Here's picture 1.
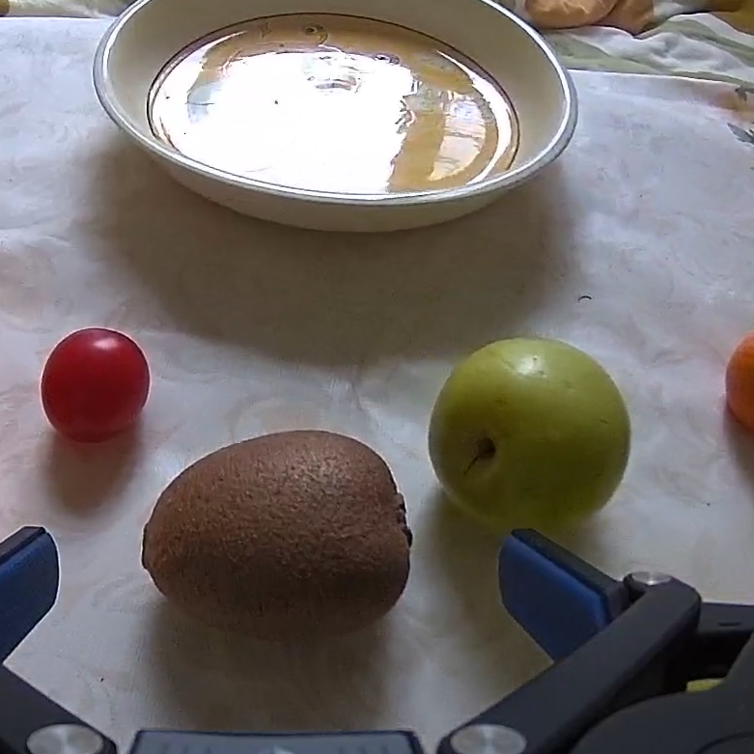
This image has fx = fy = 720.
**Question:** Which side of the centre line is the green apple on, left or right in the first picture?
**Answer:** right

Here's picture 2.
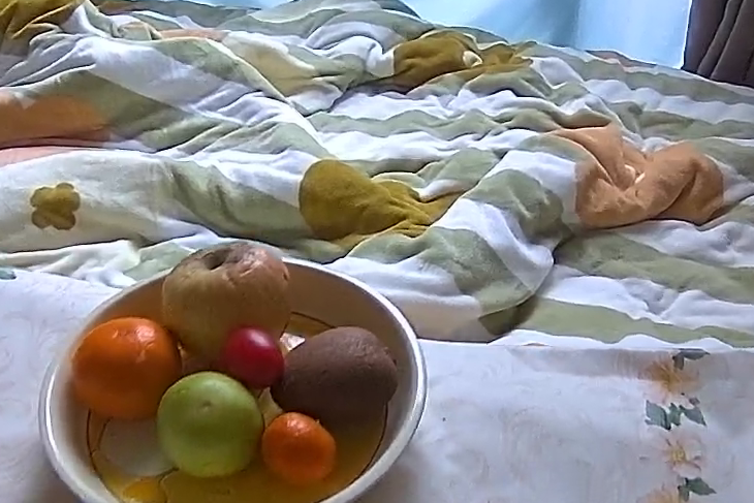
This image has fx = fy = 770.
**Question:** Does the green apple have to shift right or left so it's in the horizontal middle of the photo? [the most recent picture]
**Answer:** right

